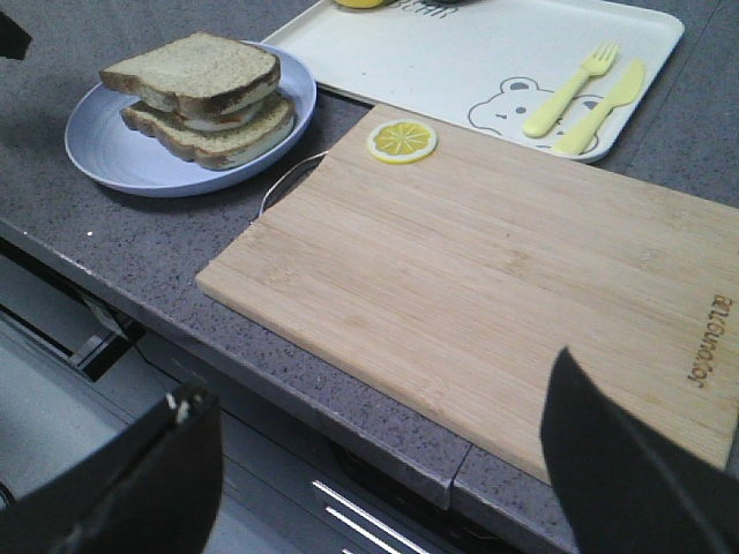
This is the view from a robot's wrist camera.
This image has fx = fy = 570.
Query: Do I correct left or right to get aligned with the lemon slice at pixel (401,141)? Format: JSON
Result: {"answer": "right"}
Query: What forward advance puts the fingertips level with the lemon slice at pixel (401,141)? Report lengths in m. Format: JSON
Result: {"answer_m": 0.380}
